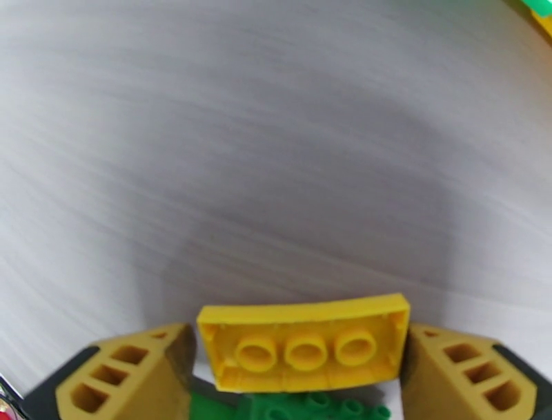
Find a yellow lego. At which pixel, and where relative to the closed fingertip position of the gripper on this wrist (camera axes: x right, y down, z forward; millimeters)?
(301, 349), offset (1, -2, -9)

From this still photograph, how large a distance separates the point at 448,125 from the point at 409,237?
39mm

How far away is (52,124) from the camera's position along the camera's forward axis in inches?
3.19

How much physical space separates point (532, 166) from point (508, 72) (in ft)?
0.124

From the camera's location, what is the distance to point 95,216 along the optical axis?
8.7cm

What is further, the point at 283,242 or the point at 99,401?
the point at 283,242

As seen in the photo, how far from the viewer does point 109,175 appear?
8.4cm

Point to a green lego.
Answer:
(303,407)

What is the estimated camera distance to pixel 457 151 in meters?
0.081

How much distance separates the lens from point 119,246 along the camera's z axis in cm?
8.8

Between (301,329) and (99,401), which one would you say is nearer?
(99,401)

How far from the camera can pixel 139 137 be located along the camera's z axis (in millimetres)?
82

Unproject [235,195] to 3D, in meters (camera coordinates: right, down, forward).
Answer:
(-0.016, -0.002, 0.085)

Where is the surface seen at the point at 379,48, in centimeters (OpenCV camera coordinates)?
(2.8, -4.7, 7.7)

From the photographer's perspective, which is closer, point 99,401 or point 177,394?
point 99,401

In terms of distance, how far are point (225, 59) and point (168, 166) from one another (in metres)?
0.037

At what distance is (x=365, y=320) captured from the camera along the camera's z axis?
80mm

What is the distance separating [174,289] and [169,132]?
0.171ft

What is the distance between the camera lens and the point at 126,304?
0.302 ft
